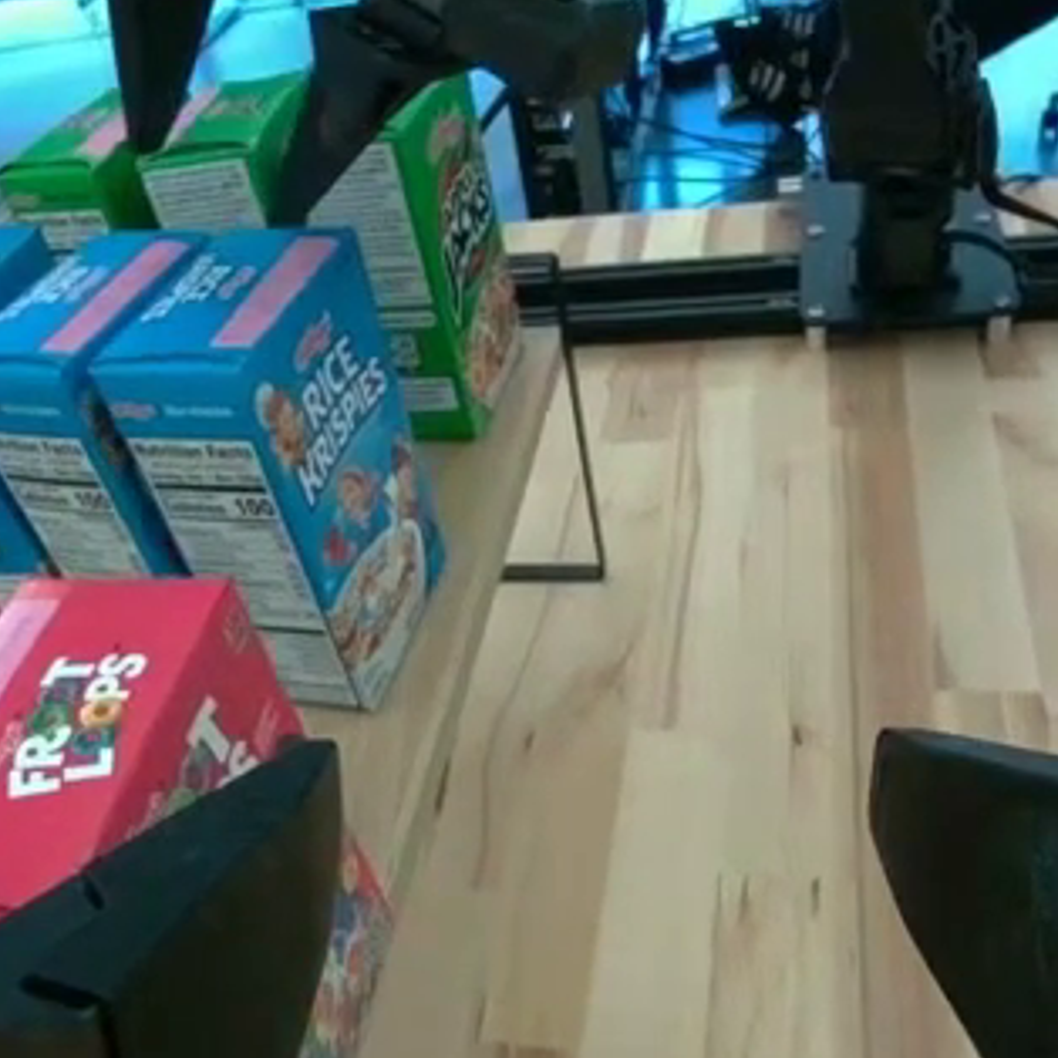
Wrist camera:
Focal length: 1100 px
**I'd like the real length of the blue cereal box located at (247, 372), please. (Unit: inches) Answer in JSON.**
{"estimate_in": 5.3}

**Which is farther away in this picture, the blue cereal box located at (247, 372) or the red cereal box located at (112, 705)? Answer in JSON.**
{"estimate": "blue cereal box"}

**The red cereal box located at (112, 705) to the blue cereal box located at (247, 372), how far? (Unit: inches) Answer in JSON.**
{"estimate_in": 4.1}

